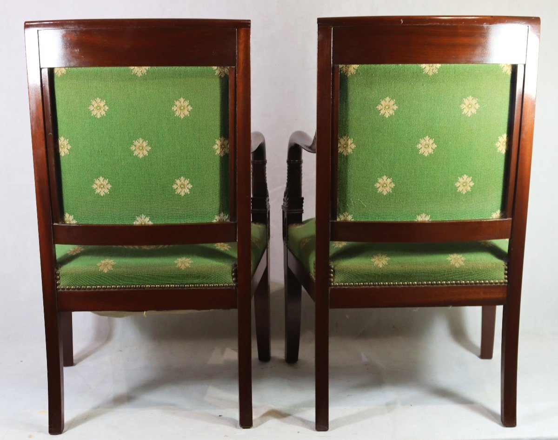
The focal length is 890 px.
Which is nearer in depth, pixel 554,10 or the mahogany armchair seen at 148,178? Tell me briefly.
the mahogany armchair seen at 148,178
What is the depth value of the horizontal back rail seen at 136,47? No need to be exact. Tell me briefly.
About 1.9 m.
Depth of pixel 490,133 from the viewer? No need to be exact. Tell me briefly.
2.0 m or so.
